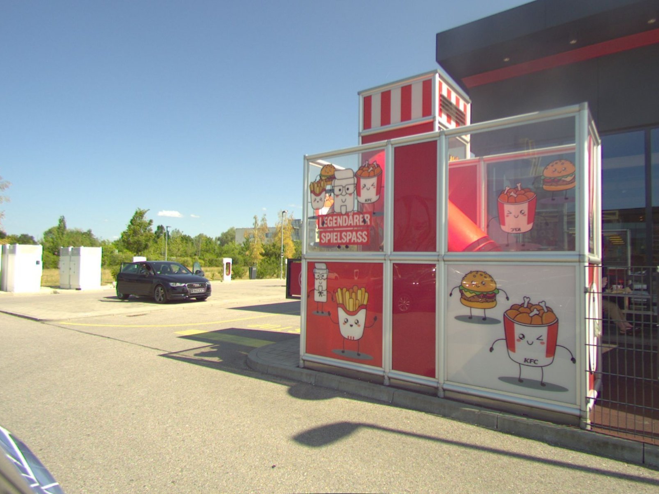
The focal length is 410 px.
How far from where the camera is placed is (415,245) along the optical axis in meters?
4.15

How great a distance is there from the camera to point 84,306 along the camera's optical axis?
13530 mm

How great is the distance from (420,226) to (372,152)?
140 centimetres

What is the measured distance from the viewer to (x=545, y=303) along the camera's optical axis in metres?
3.31

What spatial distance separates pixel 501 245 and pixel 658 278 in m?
1.16

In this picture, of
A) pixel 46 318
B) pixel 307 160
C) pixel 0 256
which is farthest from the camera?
pixel 0 256

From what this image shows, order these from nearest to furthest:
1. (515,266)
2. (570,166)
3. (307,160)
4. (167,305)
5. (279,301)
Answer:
(515,266) → (570,166) → (307,160) → (167,305) → (279,301)

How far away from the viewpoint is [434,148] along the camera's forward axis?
405cm

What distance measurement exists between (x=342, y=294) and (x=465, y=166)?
6.13ft

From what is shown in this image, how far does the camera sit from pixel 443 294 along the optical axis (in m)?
3.86

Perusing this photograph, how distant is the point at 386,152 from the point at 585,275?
2.19 m

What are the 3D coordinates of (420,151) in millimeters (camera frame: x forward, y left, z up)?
(4142, -926, 941)

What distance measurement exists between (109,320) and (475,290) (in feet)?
30.6

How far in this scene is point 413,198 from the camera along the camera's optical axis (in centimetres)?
418

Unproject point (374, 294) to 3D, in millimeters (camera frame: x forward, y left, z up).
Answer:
(4354, -485, -485)

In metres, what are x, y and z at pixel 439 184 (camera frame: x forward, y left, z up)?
(4.02, -1.09, 0.60)

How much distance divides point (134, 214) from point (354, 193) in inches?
1407

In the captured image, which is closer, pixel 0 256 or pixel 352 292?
pixel 352 292

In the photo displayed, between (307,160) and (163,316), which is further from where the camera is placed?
(163,316)

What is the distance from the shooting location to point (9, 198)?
3588 cm

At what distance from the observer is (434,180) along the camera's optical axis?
13.2 feet

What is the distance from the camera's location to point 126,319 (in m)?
10.3

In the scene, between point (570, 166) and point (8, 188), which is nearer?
point (570, 166)
